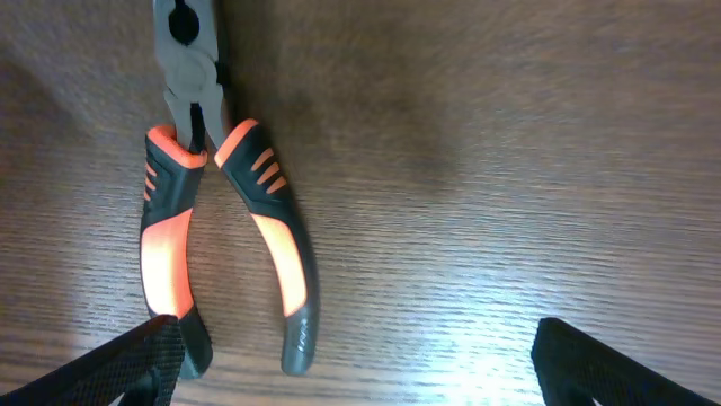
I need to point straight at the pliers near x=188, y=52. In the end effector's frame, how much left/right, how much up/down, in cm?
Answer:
Move the gripper 5.0 cm left and 6.7 cm up.
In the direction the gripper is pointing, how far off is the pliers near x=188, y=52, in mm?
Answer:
Around 44 mm forward.
